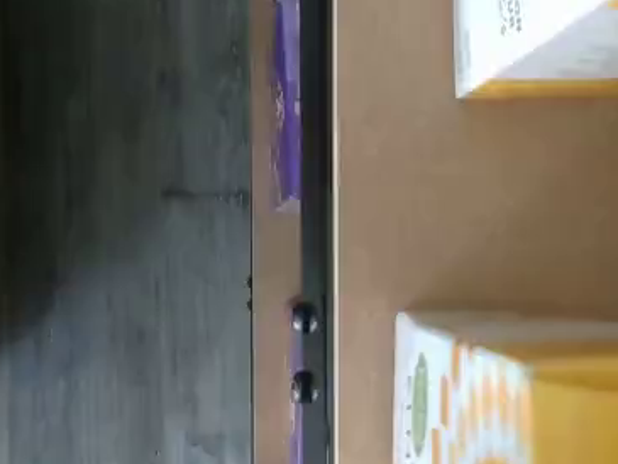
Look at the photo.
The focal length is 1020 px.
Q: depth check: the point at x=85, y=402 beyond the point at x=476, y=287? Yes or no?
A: Yes
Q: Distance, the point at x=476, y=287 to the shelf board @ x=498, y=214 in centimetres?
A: 1.9
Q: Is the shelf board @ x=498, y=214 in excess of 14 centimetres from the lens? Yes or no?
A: Yes
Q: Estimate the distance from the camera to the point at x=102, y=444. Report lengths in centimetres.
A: 95.6
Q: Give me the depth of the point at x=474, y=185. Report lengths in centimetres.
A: 25.1
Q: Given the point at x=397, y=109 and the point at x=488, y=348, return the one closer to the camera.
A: point at x=488, y=348
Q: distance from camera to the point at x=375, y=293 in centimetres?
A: 24.9
